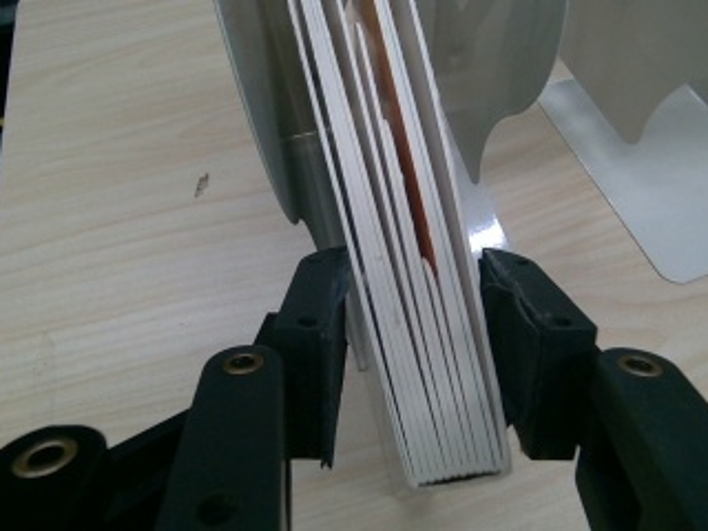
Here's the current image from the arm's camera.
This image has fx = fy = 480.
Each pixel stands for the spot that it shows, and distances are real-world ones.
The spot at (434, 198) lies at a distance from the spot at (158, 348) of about 17.4 cm.
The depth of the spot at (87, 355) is 22.3 cm.
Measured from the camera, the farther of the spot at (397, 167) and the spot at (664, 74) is the spot at (664, 74).
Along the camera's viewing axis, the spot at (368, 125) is 9.2 cm out.
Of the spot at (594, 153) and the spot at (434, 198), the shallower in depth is the spot at (434, 198).
